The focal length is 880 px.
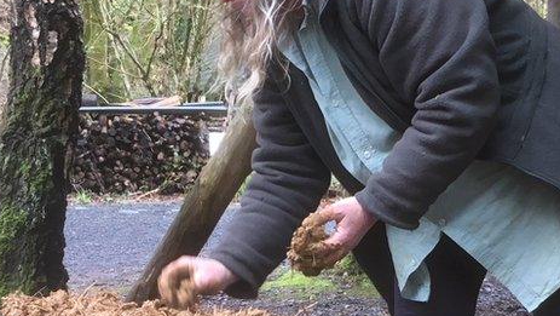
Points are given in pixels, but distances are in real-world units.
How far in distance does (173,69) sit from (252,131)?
13.6 metres

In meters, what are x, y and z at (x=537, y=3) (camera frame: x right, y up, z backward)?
(4.62, 2.78, -15.56)

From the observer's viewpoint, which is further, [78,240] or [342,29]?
[78,240]

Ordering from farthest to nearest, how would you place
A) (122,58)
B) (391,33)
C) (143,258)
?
(122,58) > (143,258) > (391,33)

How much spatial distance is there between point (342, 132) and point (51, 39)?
2910 mm

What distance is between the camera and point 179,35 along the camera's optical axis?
1598 centimetres

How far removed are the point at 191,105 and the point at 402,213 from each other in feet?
36.7

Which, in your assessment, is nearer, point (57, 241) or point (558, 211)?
point (558, 211)

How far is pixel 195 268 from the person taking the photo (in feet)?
6.11

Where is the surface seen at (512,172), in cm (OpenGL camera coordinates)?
(45, -3, -166)

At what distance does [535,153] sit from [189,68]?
14746 mm

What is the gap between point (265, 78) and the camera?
182cm

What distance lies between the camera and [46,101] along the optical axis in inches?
173

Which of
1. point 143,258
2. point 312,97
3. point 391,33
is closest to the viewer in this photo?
point 391,33

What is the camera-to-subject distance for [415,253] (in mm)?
1799

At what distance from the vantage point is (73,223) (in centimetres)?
970

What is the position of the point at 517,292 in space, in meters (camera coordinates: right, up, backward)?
(0.46, -0.26, -1.67)

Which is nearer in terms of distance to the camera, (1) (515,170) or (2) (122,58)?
(1) (515,170)

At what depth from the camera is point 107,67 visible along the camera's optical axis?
1610 centimetres

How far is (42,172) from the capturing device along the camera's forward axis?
174 inches

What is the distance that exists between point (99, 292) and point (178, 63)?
14.2 metres

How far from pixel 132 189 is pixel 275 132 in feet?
35.0

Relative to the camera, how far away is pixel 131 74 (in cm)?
1668
